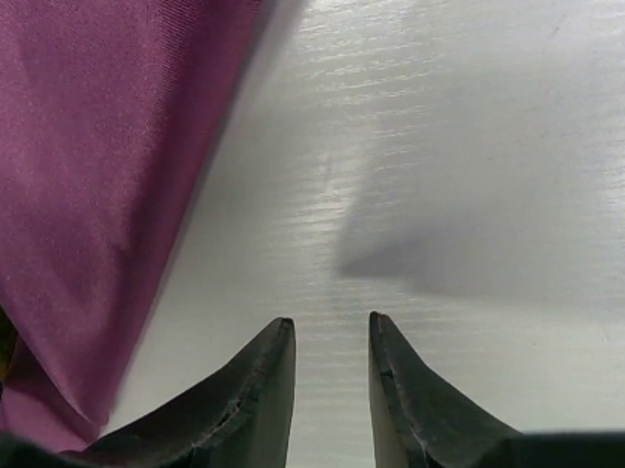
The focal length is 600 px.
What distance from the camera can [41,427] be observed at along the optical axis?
20.9 cm

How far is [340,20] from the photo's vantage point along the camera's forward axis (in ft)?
0.444

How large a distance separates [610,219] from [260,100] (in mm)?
89

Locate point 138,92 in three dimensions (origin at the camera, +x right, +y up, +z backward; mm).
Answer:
(-37, 30, -130)

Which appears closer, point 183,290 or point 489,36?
point 489,36

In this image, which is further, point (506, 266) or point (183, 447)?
point (506, 266)

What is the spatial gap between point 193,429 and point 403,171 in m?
0.086

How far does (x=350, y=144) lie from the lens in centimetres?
14.8

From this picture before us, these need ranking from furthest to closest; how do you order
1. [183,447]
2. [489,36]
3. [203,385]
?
[489,36] > [203,385] > [183,447]

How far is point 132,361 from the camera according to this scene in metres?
0.207

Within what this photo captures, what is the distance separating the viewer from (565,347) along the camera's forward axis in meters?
0.154

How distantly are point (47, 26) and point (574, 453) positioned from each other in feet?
0.443

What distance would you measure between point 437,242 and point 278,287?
0.049 metres

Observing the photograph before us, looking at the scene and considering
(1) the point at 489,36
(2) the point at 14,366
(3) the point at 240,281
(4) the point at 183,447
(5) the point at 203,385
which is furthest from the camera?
(2) the point at 14,366

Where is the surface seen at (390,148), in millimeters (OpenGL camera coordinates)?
(19, 21, -145)

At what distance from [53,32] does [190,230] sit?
2.49 inches

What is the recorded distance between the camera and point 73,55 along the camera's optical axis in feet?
0.435

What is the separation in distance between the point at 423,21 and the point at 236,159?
5.9cm

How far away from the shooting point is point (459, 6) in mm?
126

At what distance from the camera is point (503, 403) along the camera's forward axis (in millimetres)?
168

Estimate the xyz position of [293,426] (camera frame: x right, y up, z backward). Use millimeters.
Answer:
(-6, -64, -197)

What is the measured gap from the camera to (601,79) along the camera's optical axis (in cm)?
12.4

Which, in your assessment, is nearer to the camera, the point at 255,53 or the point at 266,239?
the point at 255,53
